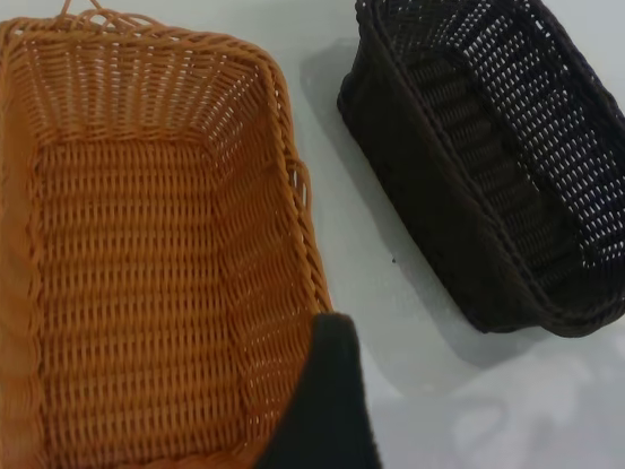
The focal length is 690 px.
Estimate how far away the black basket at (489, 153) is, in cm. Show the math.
Physical span: about 19.7 cm
Edges: (395, 208), (602, 84)
Span in the image = sqrt((602 - 395)^2 + (208 - 84)^2) = 241 px
Depth = focal length * physical span / span in the image = 690 * 19.7 / 241 = 56.4 cm
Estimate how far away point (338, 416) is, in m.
0.091
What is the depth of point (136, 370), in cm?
43.6
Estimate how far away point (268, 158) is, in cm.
46.0
